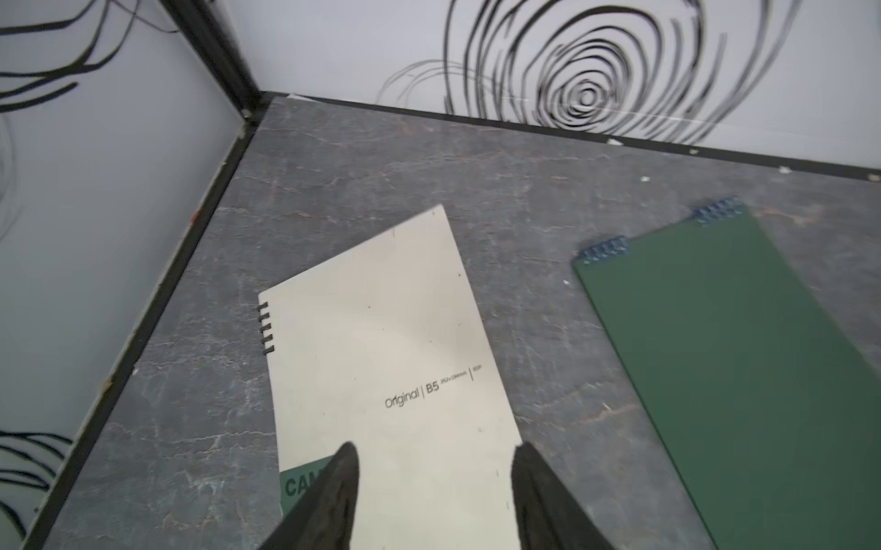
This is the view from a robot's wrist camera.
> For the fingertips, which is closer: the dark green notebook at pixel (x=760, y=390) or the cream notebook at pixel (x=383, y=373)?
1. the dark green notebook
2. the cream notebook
2.
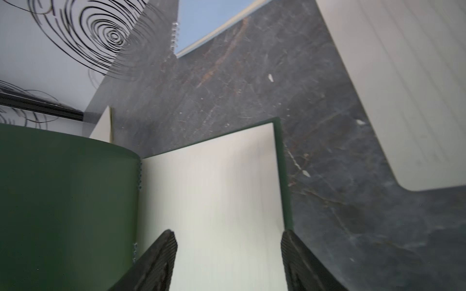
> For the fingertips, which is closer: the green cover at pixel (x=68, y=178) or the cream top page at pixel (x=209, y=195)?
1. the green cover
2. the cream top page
2.
